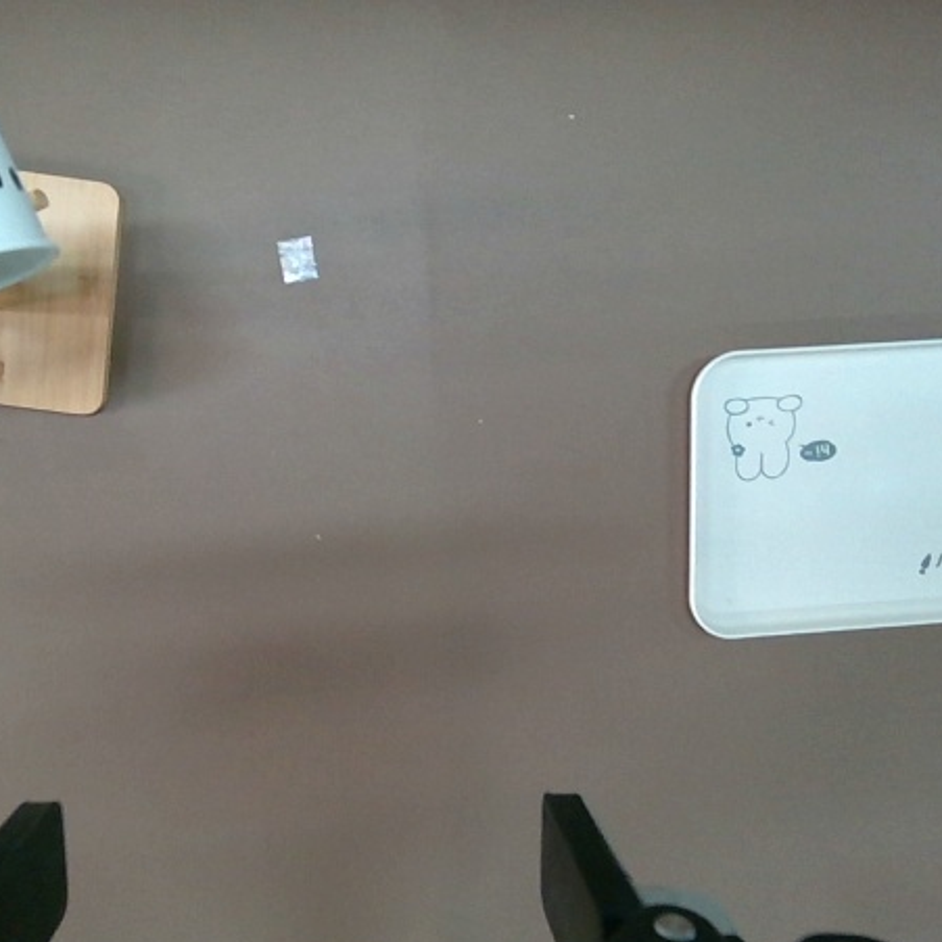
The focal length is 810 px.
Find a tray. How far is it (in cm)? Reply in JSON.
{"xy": [857, 468], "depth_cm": 61.3}
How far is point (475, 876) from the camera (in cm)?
65.9
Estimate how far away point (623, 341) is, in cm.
59.2
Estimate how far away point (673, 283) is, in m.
0.586
